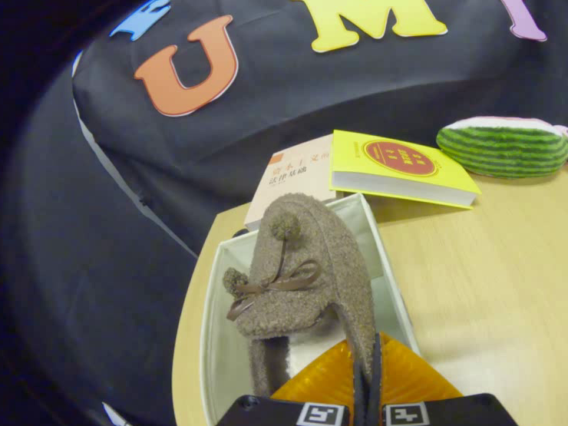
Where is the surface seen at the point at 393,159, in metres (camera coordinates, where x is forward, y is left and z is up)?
(0.392, -0.184, 0.112)

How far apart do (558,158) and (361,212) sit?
46.1cm

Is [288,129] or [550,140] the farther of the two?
[288,129]

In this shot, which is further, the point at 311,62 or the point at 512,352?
the point at 311,62

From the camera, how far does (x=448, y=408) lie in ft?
0.129

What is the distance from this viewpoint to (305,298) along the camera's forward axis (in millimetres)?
130

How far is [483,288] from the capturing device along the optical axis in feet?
0.776

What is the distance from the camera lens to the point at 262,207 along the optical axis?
16.33 inches

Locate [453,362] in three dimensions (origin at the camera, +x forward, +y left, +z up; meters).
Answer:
(0.181, -0.177, -0.199)

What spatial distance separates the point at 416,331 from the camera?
241 millimetres

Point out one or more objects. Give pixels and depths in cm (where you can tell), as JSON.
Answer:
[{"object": "beige book", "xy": [286, 180], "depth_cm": 45.1}, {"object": "brown fuzzy shoe", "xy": [309, 280]}, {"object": "white storage box", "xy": [382, 267]}, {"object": "watermelon-slice plush", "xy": [500, 148], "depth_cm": 31.1}, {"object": "pale wooden bench", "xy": [544, 295], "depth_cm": 16.7}, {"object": "yellow book", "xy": [397, 169], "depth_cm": 36.6}]

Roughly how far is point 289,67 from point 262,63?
0.264ft

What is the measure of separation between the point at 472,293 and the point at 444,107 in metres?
0.579

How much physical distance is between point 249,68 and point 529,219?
77.4cm

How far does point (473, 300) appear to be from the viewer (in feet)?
0.761

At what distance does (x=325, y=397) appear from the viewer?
0.070 metres

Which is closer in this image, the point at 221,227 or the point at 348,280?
the point at 348,280

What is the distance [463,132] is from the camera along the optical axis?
359mm
